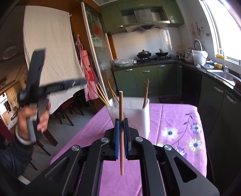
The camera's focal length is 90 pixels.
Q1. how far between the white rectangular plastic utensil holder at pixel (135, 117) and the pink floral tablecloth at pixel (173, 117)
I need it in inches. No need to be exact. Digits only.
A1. 9

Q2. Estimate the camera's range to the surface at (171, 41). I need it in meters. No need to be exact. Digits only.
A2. 1.66

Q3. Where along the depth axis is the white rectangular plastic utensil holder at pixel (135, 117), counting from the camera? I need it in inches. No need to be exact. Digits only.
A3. 11

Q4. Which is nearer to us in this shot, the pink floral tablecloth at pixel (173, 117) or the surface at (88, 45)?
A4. pink floral tablecloth at pixel (173, 117)

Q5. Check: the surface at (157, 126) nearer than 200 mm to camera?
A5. No

